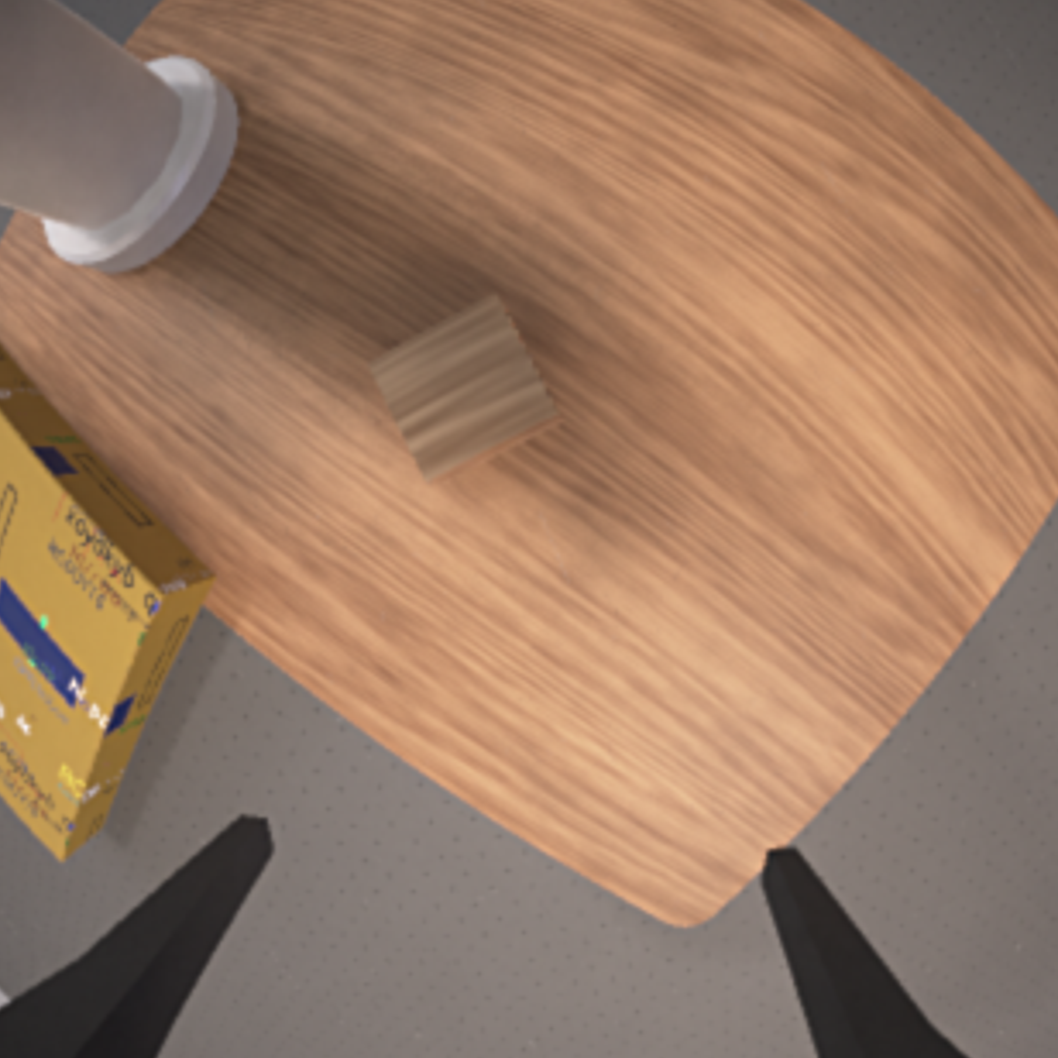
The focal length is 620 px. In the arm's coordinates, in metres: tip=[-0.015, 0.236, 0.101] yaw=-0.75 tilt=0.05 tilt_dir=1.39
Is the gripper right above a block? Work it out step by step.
Block: pixel (465, 389)
Going straight down, the gripper lands at: (547, 687)
Gap right in the picture ≈ -0.023 m
Gap up in the picture ≈ 0.089 m
Picture right, in the arm's axes = (cos(yaw), sin(yaw)) = (cos(-0.75), sin(-0.75)) = (0.732, -0.682)
Picture up, in the arm's axes = (-sin(yaw), cos(yaw)) = (0.682, 0.732)
Move = gap right * picture right + gap up * picture up = -0.023 * (0.732, -0.682) + 0.089 * (0.682, 0.732) = (0.044, 0.081) m
Target = tip + move = (-0.015, 0.236) + (0.044, 0.081) = (0.029, 0.317) m
Length of the move = sqrt(0.044^2 + 0.081^2) = 0.092 m
Lined up (within 0.02 m)? 0.092 >= 0.02, so no
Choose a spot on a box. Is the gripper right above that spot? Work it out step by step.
Box: pixel (25, 585)
Going straight down, the gripper lands at: (547, 687)
Gap right in the picture ≈ -0.191 m
Gap up in the picture ≈ 0.034 m
Picture right, in the arm's axes = (cos(yaw), sin(yaw)) = (cos(-0.75), sin(-0.75)) = (0.732, -0.682)
Picture up, in the arm's axes = (-sin(yaw), cos(yaw)) = (0.682, 0.732)
Move = gap right * picture right + gap up * picture up = -0.191 * (0.732, -0.682) + 0.034 * (0.682, 0.732) = (-0.117, 0.155) m
Target = tip + move = (-0.015, 0.236) + (-0.117, 0.155) = (-0.132, 0.391) m
Length of the move = sqrt((-0.117)^2 + 0.155^2) = 0.194 m
Lined up (within 0.02 m)? 0.194 >= 0.02, so no
